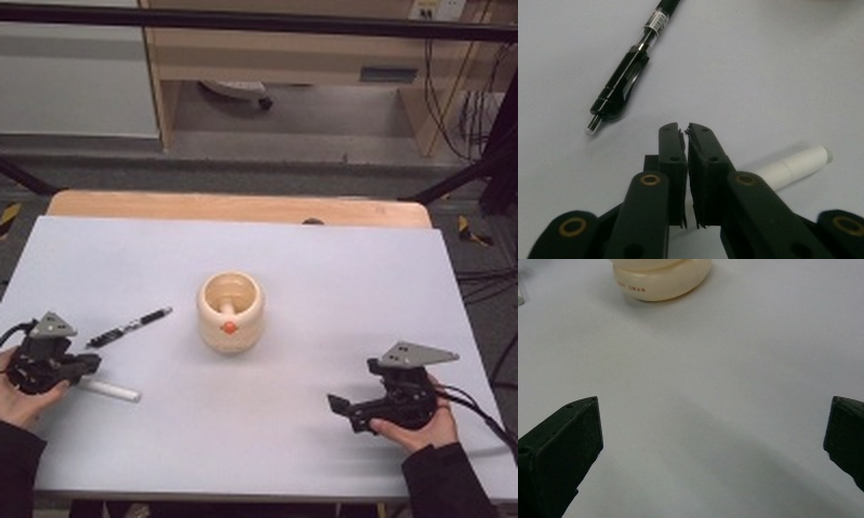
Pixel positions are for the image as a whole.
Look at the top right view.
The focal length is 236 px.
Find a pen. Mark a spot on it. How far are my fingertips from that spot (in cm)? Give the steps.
Where the fingertips would meet: pixel (678, 145), depth ≈ 11.4 cm
Pen: pixel (631, 67), depth ≈ 14.0 cm
Ahead = object depth - fingertip depth = 14.0 - 11.4 = 2.6 cm
Right of the fingertips ≈ -2.6 cm
Down from the fingertips ≈ -4.5 cm
Straight-line distance = √(ahead² + right² + down²) = √(2.6² + (-2.6)² + (-4.5)²) = 5.8 cm
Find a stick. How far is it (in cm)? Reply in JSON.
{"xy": [789, 165], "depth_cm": 12.8}
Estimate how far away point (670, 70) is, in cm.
15.2
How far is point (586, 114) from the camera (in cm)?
13.7
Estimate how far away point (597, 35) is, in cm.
15.9
